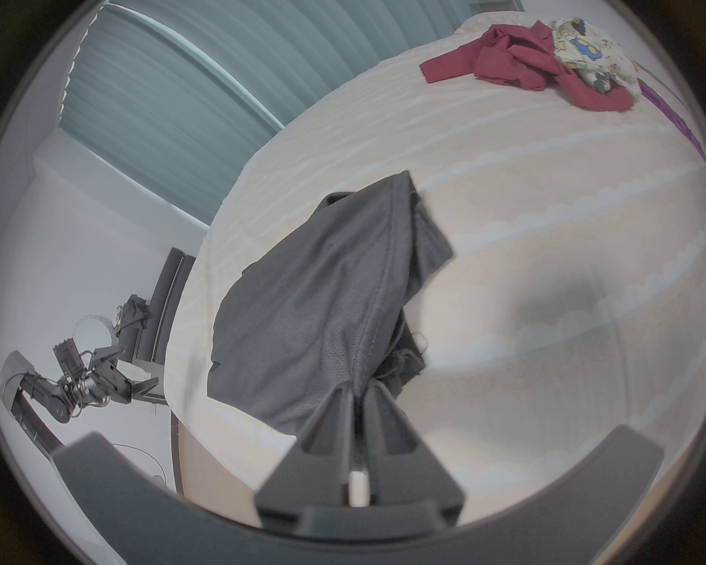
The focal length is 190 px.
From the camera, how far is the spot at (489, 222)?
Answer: approximately 12 cm
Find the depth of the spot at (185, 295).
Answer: approximately 61 cm
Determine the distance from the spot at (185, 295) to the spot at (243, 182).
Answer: approximately 59 cm
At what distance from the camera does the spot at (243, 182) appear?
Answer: approximately 79 cm
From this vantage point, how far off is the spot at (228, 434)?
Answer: approximately 18 cm
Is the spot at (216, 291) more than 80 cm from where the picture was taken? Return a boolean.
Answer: false
